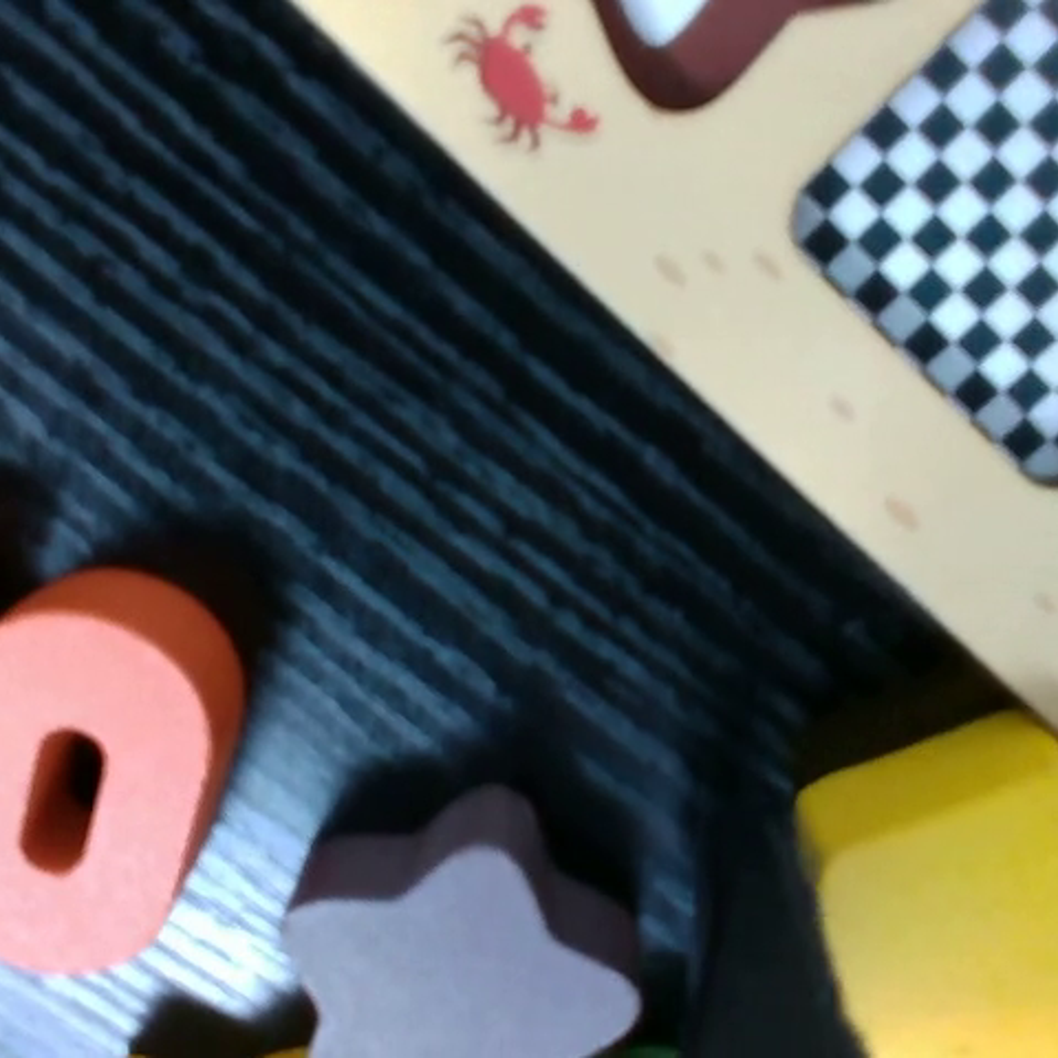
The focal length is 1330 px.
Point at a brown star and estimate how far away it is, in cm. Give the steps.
Location: (439, 942)
Opposite edges: (285, 922), (631, 922)
Apparent size = 631 - 285 = 346 px
True size ≈ 2.8 cm
Depth = focal length * true size / apparent size = 1330 * 2.8 / 346 = 10.8 cm
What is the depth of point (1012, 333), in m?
0.09
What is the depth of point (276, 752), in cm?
11.3
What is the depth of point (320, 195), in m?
0.10
